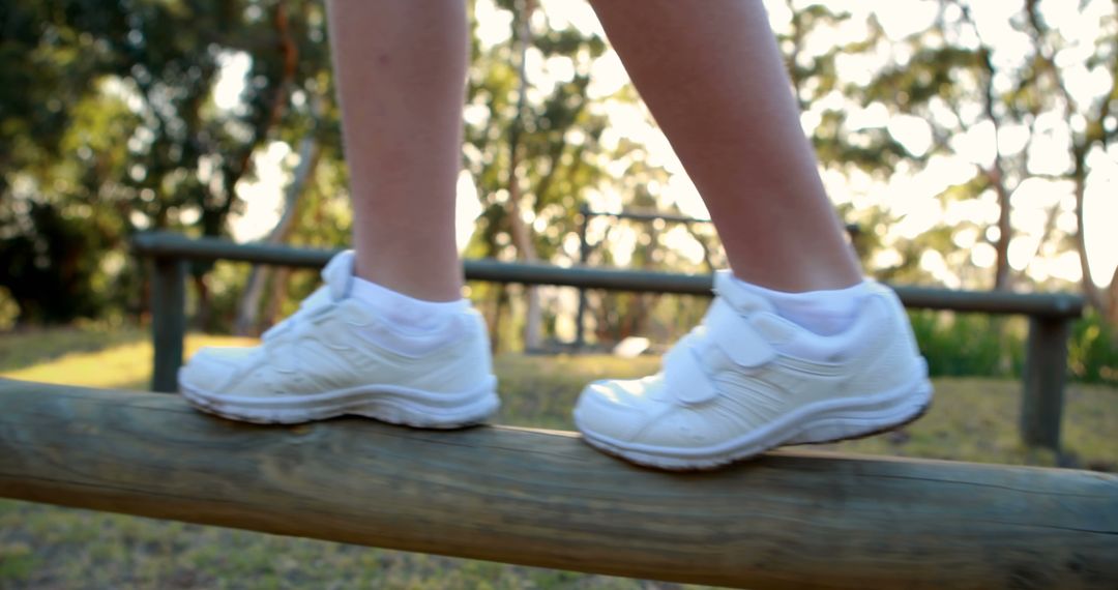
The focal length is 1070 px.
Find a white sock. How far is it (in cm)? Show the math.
Position in the image: (814, 306)
Edges: (735, 284), (856, 313)
Size in the image = √((856 - 735)² + (313 - 284)²) = 124 px
Physical size ≈ 8.3 cm
Distance from the camera = focal length · physical size / size in the image = 1070 · 8.3 / 124 = 71.6 cm
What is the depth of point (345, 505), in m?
0.743
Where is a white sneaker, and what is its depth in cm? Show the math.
Position in the image: (763, 387)
Edges: (575, 420), (920, 356)
Size in the image = √((920 - 575)² + (420 - 356)²) = 351 px
Physical size ≈ 23.3 cm
Distance from the camera = focal length · physical size / size in the image = 1070 · 23.3 / 351 = 71.0 cm
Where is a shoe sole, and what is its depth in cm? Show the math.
Position in the image: (783, 432)
Edges: (591, 445), (931, 405)
Size in the image = √((931 - 591)² + (445 - 405)²) = 342 px
Physical size ≈ 22.5 cm
Distance from the camera = focal length · physical size / size in the image = 1070 · 22.5 / 342 = 70.4 cm
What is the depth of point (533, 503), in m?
0.732
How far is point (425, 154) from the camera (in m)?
0.741
